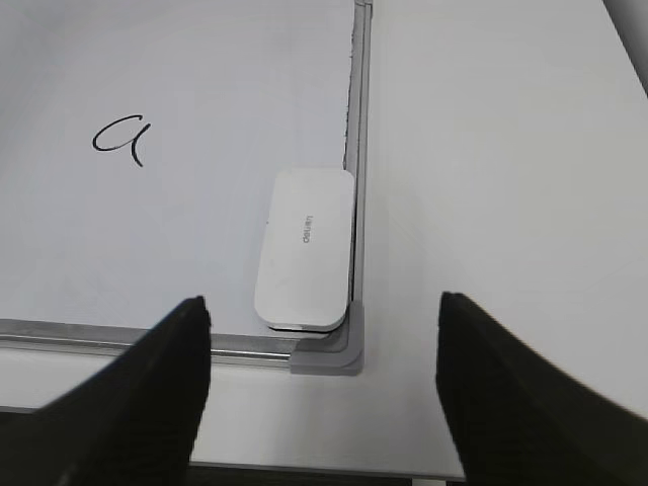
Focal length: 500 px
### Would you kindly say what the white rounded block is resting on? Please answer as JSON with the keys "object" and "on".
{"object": "white rounded block", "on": "whiteboard"}

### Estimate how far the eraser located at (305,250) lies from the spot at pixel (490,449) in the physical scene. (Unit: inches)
10.4 inches

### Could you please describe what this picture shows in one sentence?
A white eraser rests on a metal-framed whiteboard with a black handwritten mark, lying on a white table, with two dark gripper fingers in the foreground.

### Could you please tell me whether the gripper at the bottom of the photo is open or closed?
Open

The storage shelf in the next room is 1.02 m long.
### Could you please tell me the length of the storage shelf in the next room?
1.02 m

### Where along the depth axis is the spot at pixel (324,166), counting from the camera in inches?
16.8 inches

